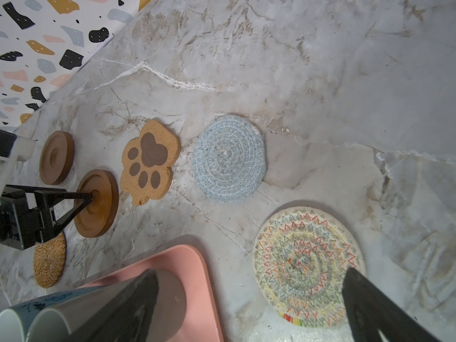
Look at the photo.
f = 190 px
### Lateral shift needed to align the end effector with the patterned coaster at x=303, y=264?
Roughly 0.052 m to the right.

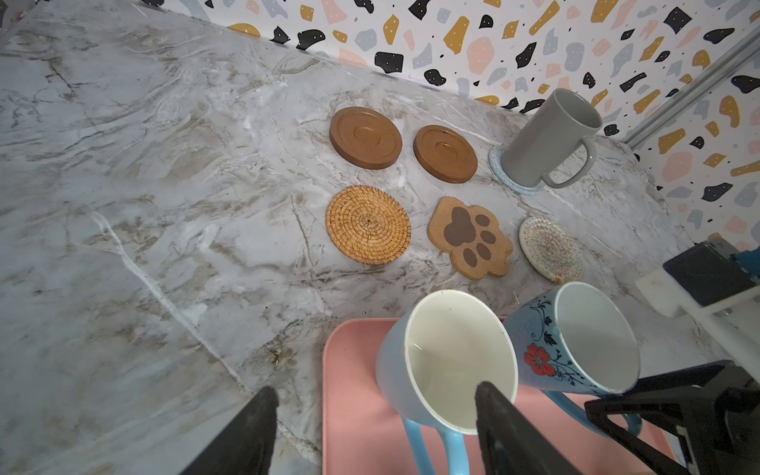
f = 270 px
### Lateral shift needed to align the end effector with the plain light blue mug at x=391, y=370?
Roughly 0.011 m to the right.

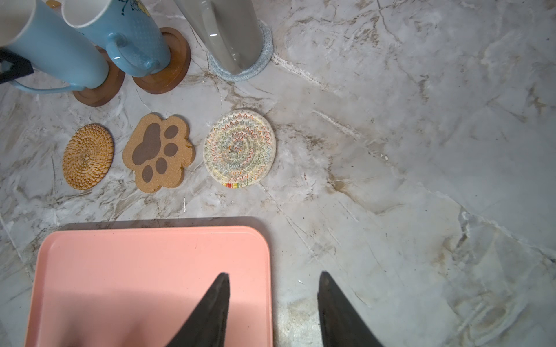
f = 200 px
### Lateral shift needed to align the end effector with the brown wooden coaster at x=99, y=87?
Roughly 0.310 m to the left.

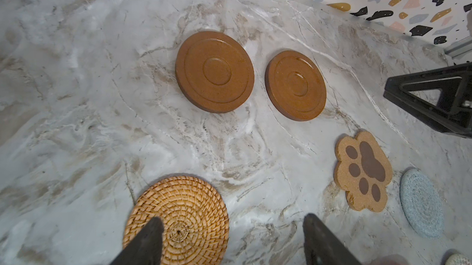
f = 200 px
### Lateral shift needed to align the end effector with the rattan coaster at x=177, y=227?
Roughly 0.057 m to the left.

